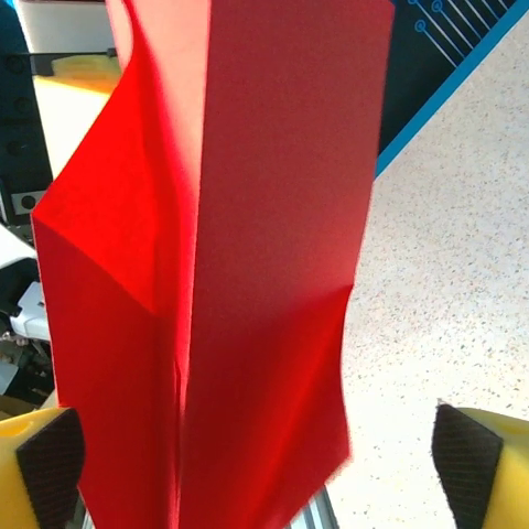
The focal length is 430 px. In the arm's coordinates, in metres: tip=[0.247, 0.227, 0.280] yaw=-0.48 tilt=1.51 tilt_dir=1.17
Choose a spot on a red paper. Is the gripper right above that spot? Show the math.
Red paper: at (157, 313)
Where the gripper would land: right of the picture
Offset right in the picture: about -0.003 m
Offset up in the picture: about 0.018 m
Picture right, in the arm's axes = (cos(yaw), sin(yaw)) = (cos(-0.48), sin(-0.48)) = (0.887, -0.462)
Picture up, in the arm's axes = (-sin(yaw), cos(yaw)) = (0.462, 0.887)
Move = offset right * picture right + offset up * picture up = -0.003 * (0.887, -0.462) + 0.018 * (0.462, 0.887) = (0.006, 0.017) m
New position = tip + move = (0.247, 0.227) + (0.006, 0.017) = (0.253, 0.244) m
Distance to move = sqrt(0.006^2 + 0.017^2) = 0.018 m
Lined up (within 0.02 m)? 0.018 < 0.02, so yes
